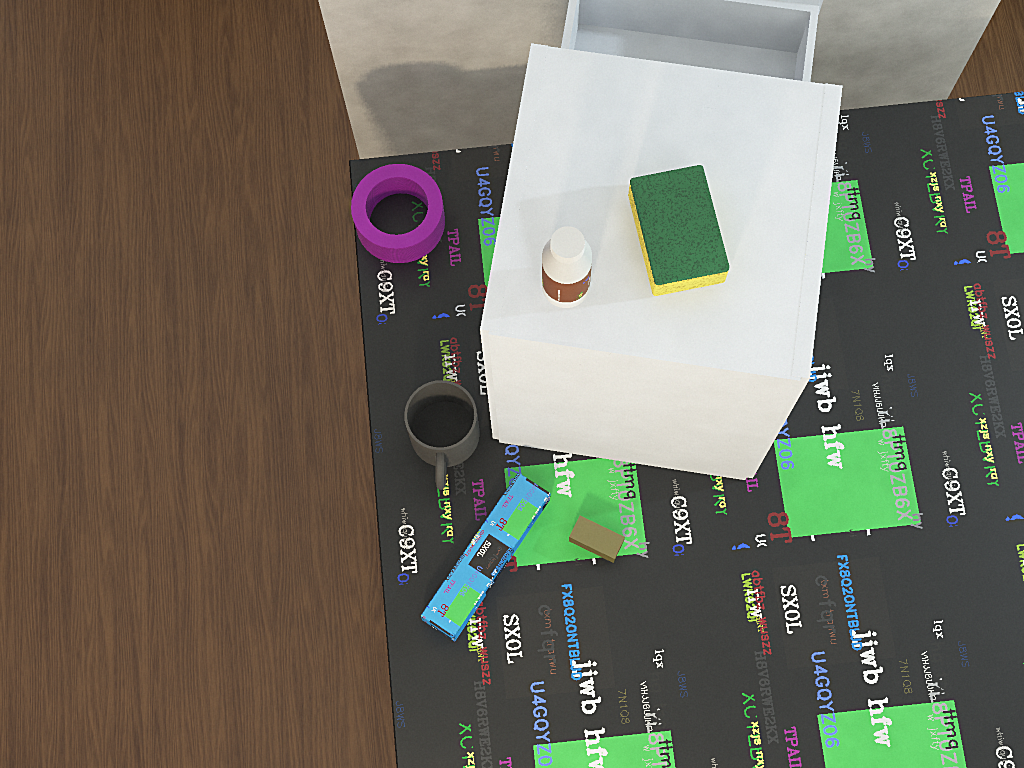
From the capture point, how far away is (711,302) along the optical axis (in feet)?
4.665

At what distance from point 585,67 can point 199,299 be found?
1401 mm

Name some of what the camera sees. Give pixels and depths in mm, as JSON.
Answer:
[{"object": "box", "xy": [486, 557], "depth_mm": 1718}]

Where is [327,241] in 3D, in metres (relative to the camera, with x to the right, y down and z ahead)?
(-0.336, -0.260, 2.763)

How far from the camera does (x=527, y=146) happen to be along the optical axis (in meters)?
1.472

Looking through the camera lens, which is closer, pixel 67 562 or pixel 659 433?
pixel 659 433

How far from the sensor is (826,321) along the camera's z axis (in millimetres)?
1831

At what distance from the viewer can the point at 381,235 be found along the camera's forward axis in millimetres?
1823

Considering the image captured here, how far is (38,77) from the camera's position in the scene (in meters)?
2.872

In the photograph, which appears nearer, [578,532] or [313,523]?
[578,532]

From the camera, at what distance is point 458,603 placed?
1.703 metres

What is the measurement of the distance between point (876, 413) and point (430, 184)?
600 millimetres

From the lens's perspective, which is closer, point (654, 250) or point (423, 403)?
point (654, 250)

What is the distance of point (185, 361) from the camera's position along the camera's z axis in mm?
2701

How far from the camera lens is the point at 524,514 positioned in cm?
173.2

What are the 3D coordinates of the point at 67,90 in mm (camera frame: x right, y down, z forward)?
(-839, -554, 2863)

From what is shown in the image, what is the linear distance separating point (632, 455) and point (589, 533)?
10.3 cm

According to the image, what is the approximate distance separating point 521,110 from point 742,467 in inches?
19.81
